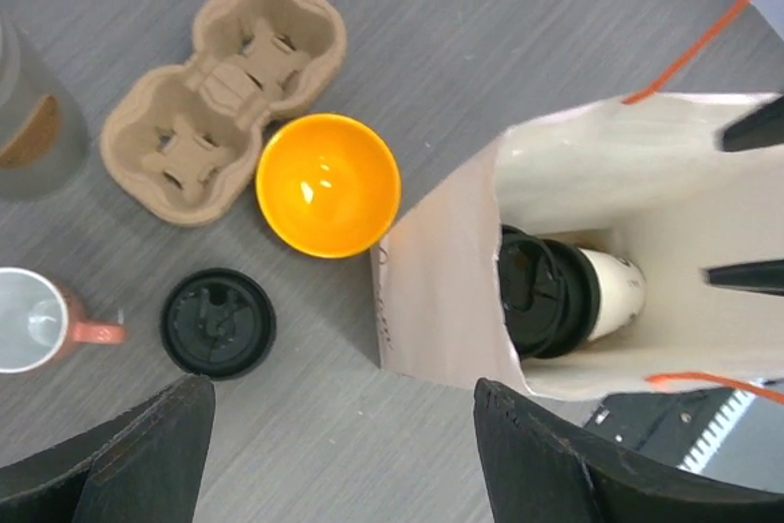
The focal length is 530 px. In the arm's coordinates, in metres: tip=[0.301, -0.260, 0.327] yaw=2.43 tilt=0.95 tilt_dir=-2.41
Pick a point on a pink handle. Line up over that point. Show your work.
Pink handle: at (88, 332)
Where the gripper would land: (285, 366)
Offset right in the picture ≈ -0.139 m
Offset up in the picture ≈ 0.025 m
Picture right, in the arm's axes = (cos(yaw), sin(yaw)) = (cos(2.43), sin(2.43)) = (-0.757, 0.653)
Picture up, in the arm's axes = (-sin(yaw), cos(yaw)) = (-0.653, -0.757)
Move = offset right × picture right + offset up × picture up = -0.139 × (-0.757, 0.653) + 0.025 × (-0.653, -0.757) = (0.089, -0.110) m
New position = tip + move = (0.301, -0.260) + (0.089, -0.110) = (0.390, -0.370) m
Distance to move = √(0.089² + (-0.110)²) = 0.141 m
Lined up before moving (within 0.02 m)? 0.141 ≥ 0.02, so no
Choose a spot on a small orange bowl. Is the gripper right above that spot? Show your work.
Small orange bowl: at (328, 171)
Where the gripper would land: (285, 366)
Offset right in the picture ≈ 0.032 m
Offset up in the picture ≈ 0.160 m
Picture right, in the arm's axes = (cos(yaw), sin(yaw)) = (cos(2.43), sin(2.43)) = (-0.757, 0.653)
Picture up, in the arm's axes = (-sin(yaw), cos(yaw)) = (-0.653, -0.757)
Move = offset right × picture right + offset up × picture up = 0.032 × (-0.757, 0.653) + 0.160 × (-0.653, -0.757) = (-0.129, -0.100) m
New position = tip + move = (0.301, -0.260) + (-0.129, -0.100) = (0.172, -0.360) m
Distance to move = √((-0.129)² + (-0.100)²) = 0.163 m
Lined up (within 0.02 m)? 0.163 ≥ 0.02, so no
